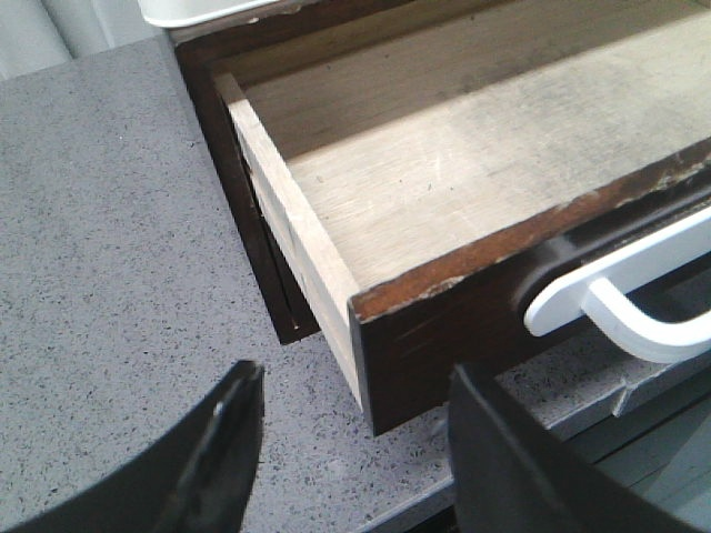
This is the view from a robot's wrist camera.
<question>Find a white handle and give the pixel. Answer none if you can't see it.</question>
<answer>622,305</answer>
